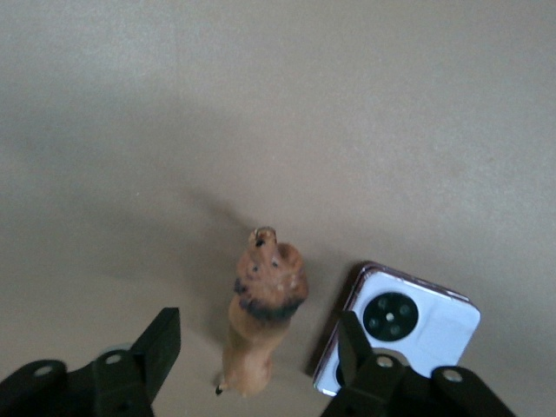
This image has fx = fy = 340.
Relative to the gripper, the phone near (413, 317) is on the right.
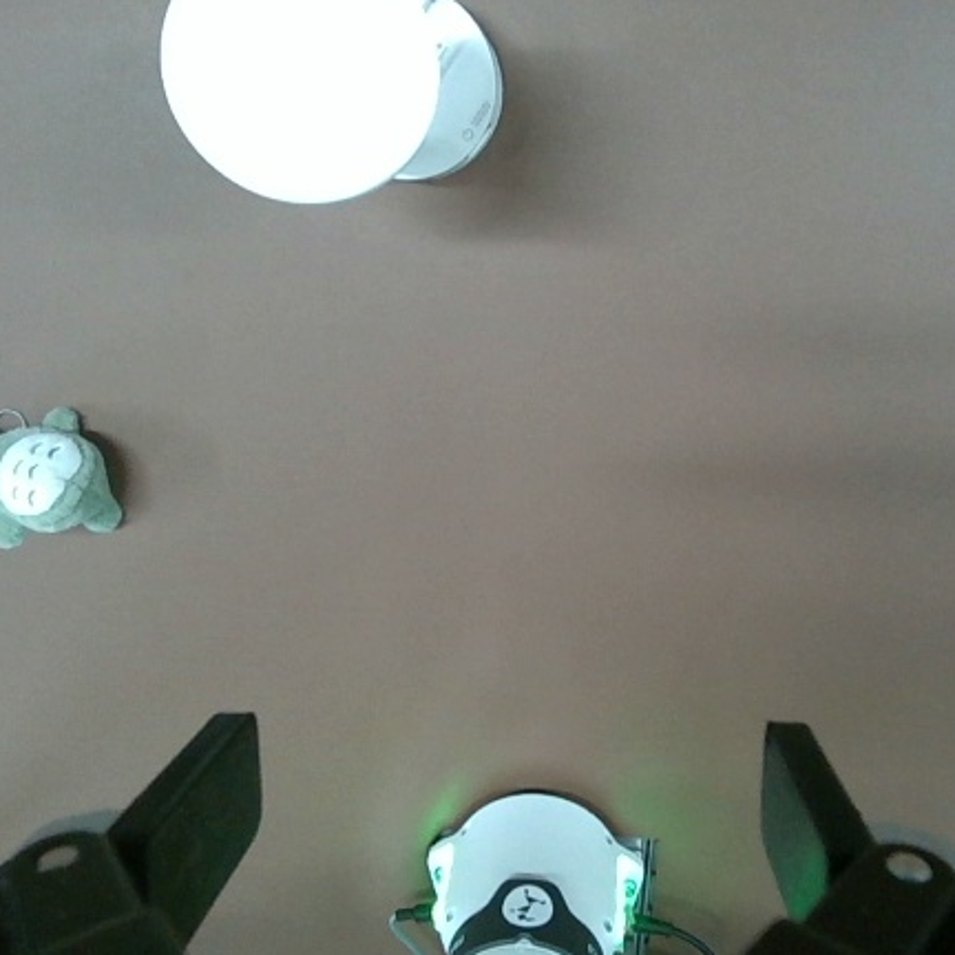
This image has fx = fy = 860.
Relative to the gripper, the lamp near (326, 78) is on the left.
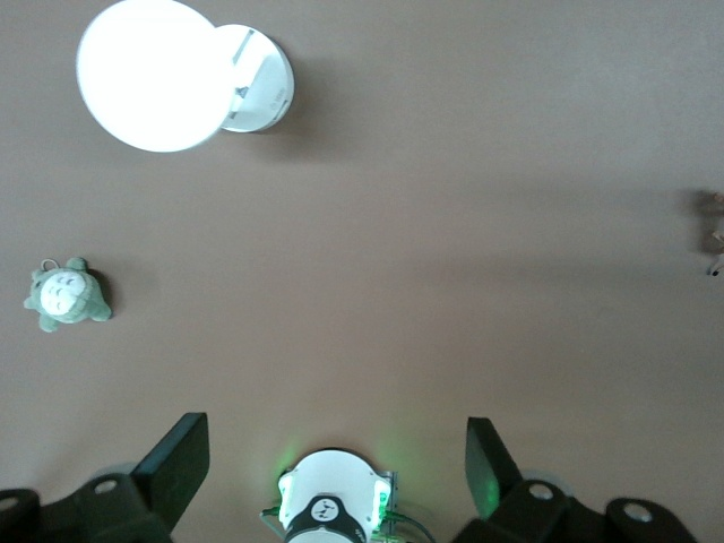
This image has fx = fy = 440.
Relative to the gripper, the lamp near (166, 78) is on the left.
